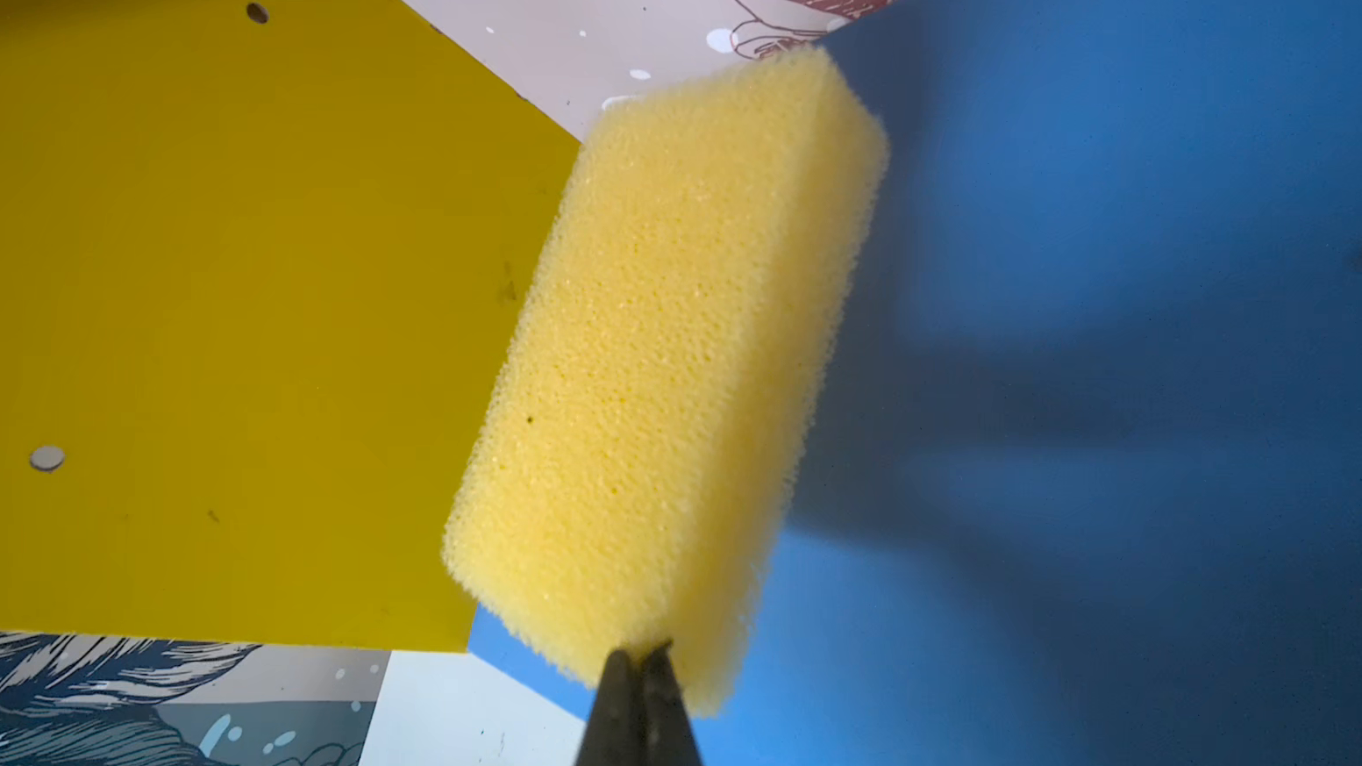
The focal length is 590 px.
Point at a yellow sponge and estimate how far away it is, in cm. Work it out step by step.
Pixel: (625, 490)
Edges: (570, 674), (748, 65)
Apparent size = sqrt((748 - 570)^2 + (674 - 65)^2) = 634 px
True size: about 11.3 cm
Depth = focal length * true size / apparent size = 590 * 11.3 / 634 = 10.5 cm
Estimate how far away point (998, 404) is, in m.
0.118
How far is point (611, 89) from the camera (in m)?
0.437
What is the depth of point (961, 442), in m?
0.120
